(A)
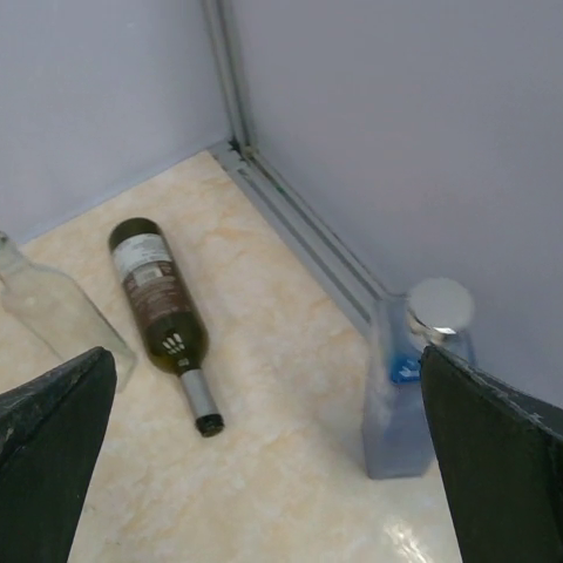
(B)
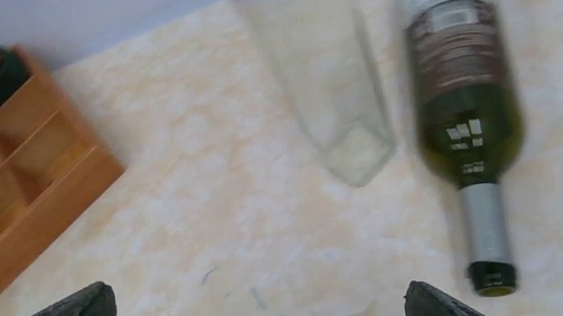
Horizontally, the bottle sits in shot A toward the left.
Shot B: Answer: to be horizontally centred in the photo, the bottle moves left.
